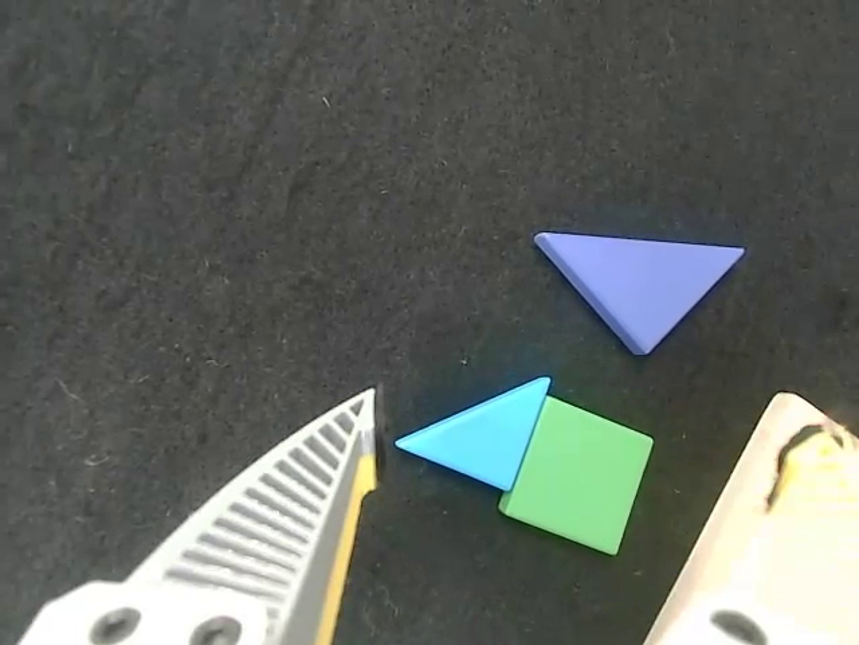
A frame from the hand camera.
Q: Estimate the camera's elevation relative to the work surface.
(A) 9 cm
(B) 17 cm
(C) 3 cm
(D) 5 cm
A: (B)
